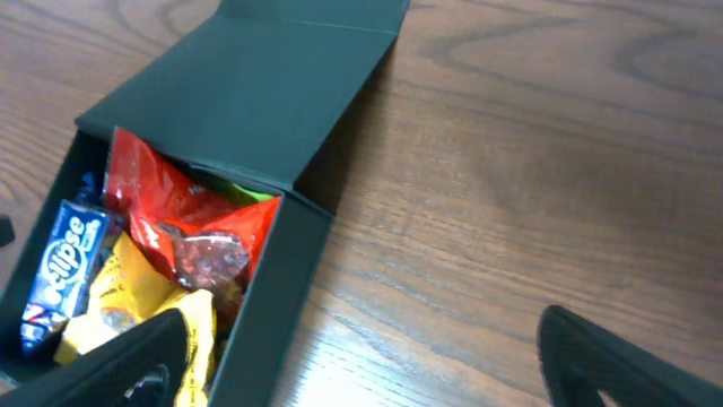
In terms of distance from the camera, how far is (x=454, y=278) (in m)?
0.259

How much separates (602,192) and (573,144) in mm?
39

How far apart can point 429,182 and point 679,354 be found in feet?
0.601

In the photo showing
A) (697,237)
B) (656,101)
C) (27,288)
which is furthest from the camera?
(27,288)

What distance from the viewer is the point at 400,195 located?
0.929 ft

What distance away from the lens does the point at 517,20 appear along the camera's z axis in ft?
0.945

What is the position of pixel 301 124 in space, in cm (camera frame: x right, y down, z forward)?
(-3.9, -5.3, 25.2)

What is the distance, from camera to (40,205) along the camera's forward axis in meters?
0.389

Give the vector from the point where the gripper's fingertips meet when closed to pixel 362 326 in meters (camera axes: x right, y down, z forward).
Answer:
(0.003, 0.056, 0.174)

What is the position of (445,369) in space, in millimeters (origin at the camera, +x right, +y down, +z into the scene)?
(59, 113, 247)

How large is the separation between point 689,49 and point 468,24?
15.2cm

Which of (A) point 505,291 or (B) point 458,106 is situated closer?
(A) point 505,291

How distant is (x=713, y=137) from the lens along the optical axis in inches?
9.24

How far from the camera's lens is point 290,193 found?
225mm

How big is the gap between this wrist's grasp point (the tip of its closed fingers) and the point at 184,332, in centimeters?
4.6

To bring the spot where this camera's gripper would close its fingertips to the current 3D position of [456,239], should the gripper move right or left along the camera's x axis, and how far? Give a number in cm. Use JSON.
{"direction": "right", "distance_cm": 7.2}

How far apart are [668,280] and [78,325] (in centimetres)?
38.8

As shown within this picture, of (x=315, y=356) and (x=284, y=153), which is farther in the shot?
(x=315, y=356)

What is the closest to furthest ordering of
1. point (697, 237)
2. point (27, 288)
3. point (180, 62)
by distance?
point (697, 237) < point (27, 288) < point (180, 62)

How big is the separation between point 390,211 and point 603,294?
0.150 meters

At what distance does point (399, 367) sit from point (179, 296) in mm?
165

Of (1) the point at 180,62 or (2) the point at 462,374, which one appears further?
(1) the point at 180,62

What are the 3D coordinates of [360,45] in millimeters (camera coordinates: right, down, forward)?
(2, -131, 308)

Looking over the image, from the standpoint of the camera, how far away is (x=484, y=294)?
25.1 cm

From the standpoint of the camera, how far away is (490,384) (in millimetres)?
238

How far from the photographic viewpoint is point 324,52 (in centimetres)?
30.6

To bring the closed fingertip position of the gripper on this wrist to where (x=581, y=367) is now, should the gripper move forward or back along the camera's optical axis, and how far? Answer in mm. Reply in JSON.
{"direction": "back", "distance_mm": 19}
